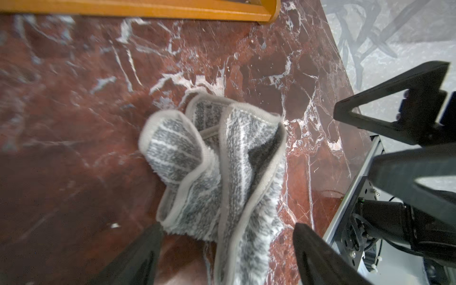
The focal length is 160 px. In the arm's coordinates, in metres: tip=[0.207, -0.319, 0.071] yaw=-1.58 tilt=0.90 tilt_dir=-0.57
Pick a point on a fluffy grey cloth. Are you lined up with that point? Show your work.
Fluffy grey cloth: at (231, 164)
Spot straight below the gripper: (195, 219)
Offset right in the image ≈ 0.009 m
Offset up in the image ≈ 0.039 m
Image right, in the arm's axes = (cos(yaw), sin(yaw)) = (cos(-1.58), sin(-1.58)) = (-0.009, -1.000)
Image up, in the arm's axes = (-sin(yaw), cos(yaw)) = (1.000, -0.009)
Move = offset right × image right + offset up × image up = 0.009 × (-0.009, -1.000) + 0.039 × (1.000, -0.009) = (0.039, -0.009) m
Goal = tip + move = (0.207, -0.319) + (0.039, -0.009) = (0.246, -0.328) m
Length of the move = √(0.039² + (-0.009)²) = 0.040 m
Lined up (within 0.02 m)? 0.040 ≥ 0.02, so no
